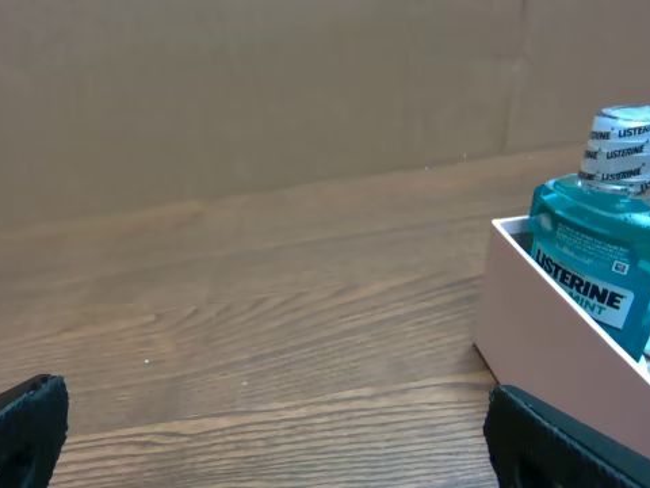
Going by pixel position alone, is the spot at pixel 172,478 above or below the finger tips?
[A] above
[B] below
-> [B]
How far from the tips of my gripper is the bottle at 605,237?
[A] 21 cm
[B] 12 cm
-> [A]
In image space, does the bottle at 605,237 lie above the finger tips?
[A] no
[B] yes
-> [B]
